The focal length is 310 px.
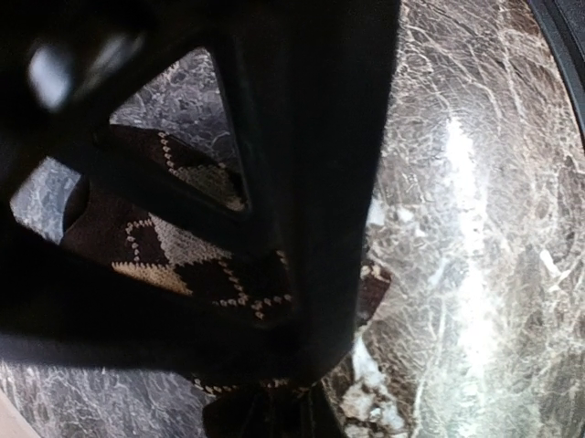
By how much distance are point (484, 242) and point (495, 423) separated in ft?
0.224

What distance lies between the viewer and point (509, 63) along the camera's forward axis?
0.298ft

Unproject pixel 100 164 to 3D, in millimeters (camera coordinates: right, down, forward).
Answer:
(-45, -14, 67)

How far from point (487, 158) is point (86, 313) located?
4.64 inches

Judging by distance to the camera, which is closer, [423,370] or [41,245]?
[41,245]

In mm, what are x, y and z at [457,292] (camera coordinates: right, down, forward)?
(56, 24, 90)

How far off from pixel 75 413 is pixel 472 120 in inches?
9.52

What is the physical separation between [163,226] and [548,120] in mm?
149

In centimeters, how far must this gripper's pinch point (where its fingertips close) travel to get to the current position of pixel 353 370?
2.2

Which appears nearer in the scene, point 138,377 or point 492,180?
point 492,180

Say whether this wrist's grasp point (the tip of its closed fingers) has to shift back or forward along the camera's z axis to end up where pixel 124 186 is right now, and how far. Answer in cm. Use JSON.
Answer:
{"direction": "back", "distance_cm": 1.8}

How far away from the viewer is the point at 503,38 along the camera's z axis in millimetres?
92

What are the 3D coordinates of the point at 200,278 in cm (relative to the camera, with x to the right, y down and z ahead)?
(-2.8, 1.9, 10.0)

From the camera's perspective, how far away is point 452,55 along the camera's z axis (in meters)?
0.098

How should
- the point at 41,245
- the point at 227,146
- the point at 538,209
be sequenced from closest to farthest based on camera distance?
the point at 41,245
the point at 538,209
the point at 227,146

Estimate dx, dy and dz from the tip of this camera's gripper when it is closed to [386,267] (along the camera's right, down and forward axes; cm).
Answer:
(3.1, -3.6, 0.7)

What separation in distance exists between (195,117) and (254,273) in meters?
0.071

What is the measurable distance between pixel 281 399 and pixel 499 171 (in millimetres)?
99

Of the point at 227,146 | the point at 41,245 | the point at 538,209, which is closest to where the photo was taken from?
the point at 41,245

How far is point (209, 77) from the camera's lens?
12.5 cm

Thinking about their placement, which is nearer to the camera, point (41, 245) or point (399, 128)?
point (41, 245)

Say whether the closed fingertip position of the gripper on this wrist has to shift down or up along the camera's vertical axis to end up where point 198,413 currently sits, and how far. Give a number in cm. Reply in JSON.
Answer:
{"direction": "down", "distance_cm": 2.8}

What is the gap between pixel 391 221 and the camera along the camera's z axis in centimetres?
9.9

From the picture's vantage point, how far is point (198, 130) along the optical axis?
123 millimetres

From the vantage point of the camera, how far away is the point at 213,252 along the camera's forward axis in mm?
100

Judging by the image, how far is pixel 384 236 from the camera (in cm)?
9.9

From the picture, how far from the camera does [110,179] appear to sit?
70mm
